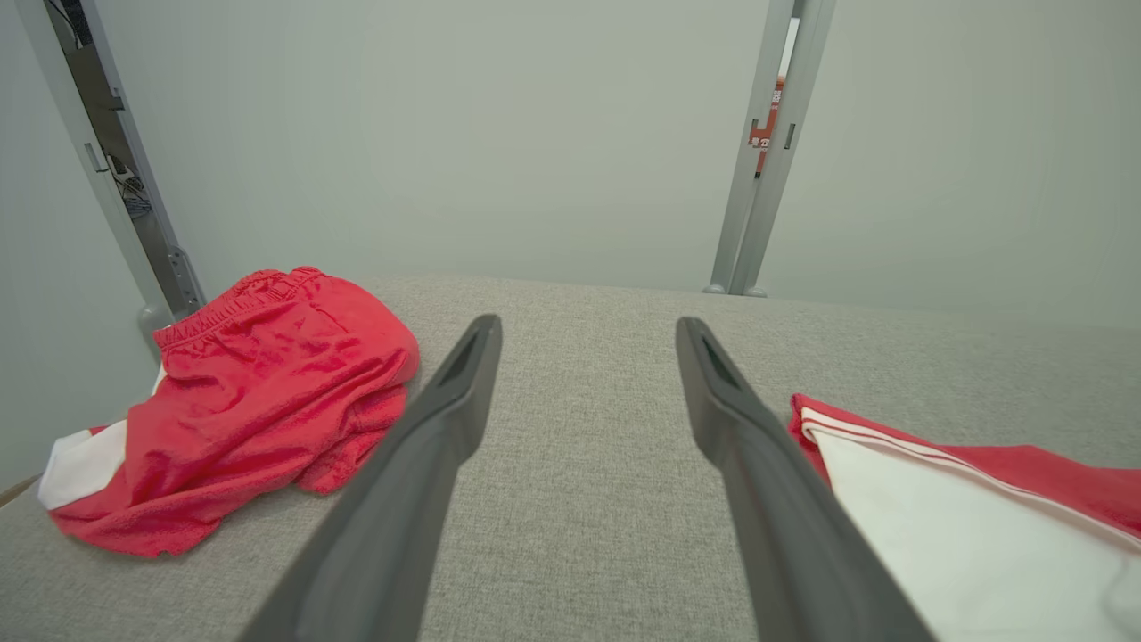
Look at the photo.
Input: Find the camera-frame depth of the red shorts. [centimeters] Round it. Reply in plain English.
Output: I'd estimate 23 centimeters.
